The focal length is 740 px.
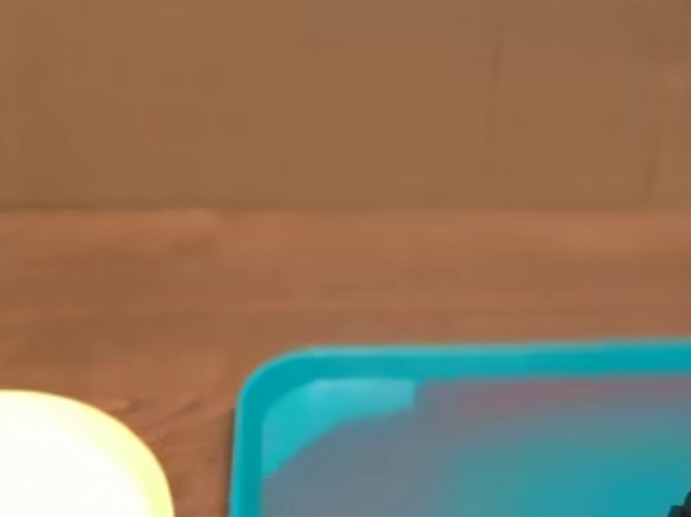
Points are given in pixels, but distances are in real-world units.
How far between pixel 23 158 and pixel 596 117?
472mm

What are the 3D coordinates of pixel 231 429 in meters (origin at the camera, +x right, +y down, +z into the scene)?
(-0.060, 0.089, 0.383)

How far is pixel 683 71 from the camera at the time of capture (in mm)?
607

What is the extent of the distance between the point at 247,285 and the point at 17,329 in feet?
0.50

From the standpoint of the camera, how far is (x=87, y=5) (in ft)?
1.79

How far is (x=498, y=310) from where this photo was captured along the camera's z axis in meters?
0.49

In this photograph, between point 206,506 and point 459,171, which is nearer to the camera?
point 206,506

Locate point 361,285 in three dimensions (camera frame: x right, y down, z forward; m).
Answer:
(0.010, 0.019, 0.518)

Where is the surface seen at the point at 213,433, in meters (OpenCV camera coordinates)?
(-0.069, 0.091, 0.380)

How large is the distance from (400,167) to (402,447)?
12.13 inches

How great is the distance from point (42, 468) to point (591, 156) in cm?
49.4

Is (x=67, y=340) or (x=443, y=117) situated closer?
(x=67, y=340)

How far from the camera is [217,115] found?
59.4cm

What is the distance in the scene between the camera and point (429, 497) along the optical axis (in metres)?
0.34

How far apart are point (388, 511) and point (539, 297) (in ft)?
0.74

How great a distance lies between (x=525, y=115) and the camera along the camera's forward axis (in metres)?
0.61

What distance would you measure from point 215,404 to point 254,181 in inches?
10.40

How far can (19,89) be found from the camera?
1.876 ft

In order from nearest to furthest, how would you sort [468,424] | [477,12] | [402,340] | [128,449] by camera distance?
[128,449]
[468,424]
[402,340]
[477,12]

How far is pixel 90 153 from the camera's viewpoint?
599mm

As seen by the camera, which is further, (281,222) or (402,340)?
(281,222)

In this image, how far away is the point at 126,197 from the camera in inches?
24.40

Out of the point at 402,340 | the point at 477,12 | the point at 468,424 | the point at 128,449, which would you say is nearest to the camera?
the point at 128,449
